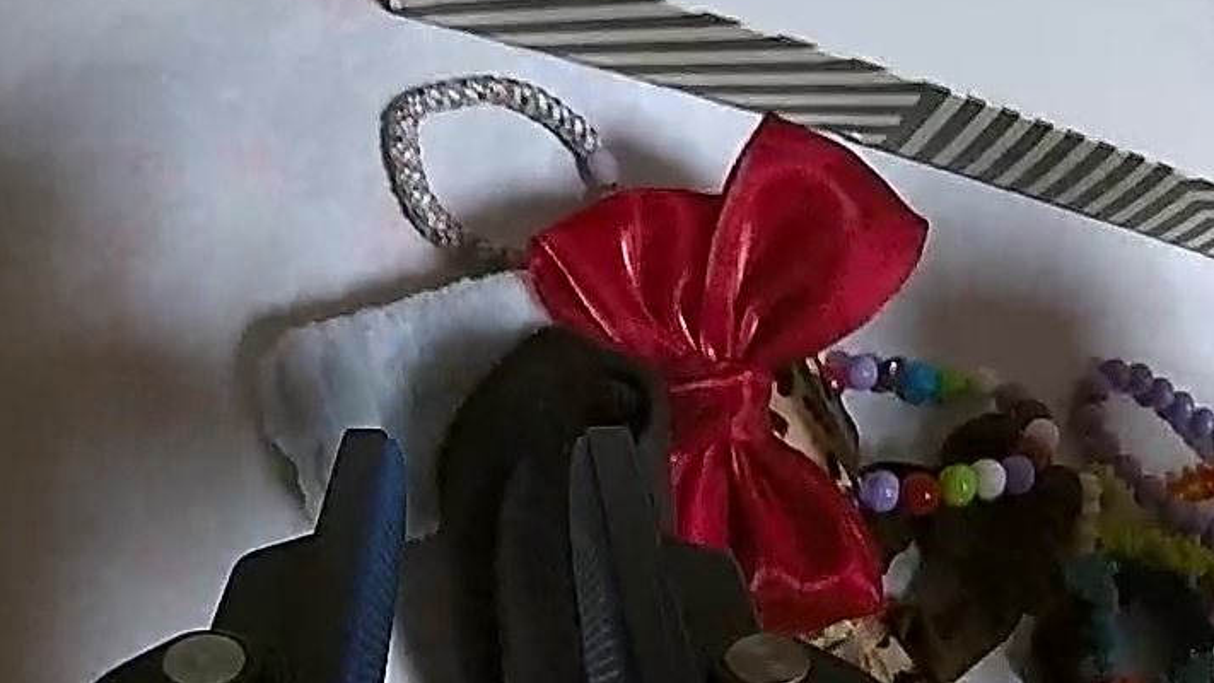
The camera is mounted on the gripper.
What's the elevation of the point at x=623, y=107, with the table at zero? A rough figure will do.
0 cm

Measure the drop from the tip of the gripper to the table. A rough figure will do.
11 cm

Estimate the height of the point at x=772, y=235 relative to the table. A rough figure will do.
5 cm

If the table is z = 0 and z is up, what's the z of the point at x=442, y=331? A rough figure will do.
3 cm

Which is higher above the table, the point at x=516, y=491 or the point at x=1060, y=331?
the point at x=516, y=491

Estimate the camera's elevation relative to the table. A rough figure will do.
24 cm

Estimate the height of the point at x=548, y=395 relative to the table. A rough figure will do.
7 cm

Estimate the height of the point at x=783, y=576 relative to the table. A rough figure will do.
4 cm

